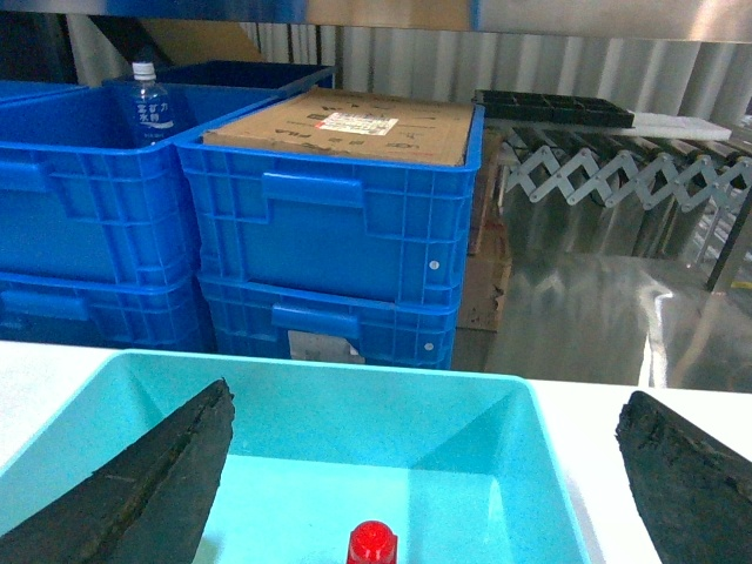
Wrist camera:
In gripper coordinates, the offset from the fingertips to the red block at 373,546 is 16 millimetres to the left, 210 millimetres down and 95 millimetres forward.
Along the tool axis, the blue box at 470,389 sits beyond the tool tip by 194 millimetres.
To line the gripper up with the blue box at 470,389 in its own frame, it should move 54 millimetres to the right and 170 millimetres down.
